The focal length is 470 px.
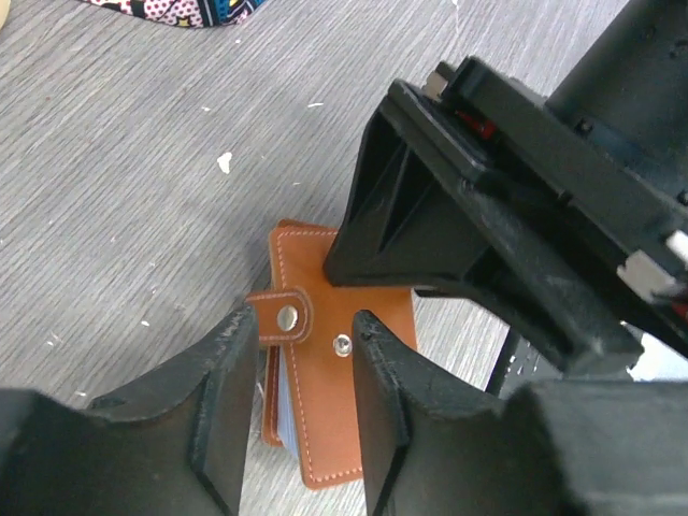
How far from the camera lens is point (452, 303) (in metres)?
0.272

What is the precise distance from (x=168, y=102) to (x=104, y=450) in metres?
0.196

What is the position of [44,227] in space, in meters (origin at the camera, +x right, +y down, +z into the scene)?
(-0.116, -0.012, 0.171)

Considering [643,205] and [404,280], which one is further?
[404,280]

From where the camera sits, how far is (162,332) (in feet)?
0.610

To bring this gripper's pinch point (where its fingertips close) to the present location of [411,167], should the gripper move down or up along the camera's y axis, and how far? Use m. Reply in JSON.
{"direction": "up", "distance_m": 0.047}

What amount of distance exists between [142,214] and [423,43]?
0.217 metres

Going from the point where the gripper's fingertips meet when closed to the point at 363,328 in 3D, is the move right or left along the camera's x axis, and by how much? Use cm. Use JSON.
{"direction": "right", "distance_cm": 1.8}

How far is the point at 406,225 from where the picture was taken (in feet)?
0.513

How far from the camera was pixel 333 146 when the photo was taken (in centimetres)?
25.2

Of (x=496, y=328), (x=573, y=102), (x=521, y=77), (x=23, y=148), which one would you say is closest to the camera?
(x=573, y=102)

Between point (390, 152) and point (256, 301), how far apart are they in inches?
2.94

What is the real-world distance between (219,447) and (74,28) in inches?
7.78

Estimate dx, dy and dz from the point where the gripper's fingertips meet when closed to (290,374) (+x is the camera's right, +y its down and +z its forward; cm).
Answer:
(-0.7, 2.6, 3.0)

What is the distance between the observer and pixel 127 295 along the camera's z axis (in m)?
0.182

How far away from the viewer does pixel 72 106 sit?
18.5 cm

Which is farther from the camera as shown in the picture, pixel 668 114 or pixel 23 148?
pixel 23 148

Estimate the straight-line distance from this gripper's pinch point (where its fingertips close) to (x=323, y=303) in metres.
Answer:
0.043

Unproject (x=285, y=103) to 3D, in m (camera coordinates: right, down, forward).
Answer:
(-0.031, -0.081, 0.241)

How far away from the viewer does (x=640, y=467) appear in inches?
1.25

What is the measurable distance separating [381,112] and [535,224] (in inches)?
2.29

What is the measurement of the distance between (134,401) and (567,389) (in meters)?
0.061

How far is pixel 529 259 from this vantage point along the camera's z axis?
108 millimetres

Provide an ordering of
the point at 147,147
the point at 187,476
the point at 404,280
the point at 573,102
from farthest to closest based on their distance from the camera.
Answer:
the point at 147,147 > the point at 404,280 > the point at 573,102 > the point at 187,476

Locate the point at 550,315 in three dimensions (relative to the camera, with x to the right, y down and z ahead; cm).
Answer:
(4.3, 1.2, 9.9)

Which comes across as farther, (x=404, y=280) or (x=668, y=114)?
(x=404, y=280)

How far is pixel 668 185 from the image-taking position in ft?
0.374
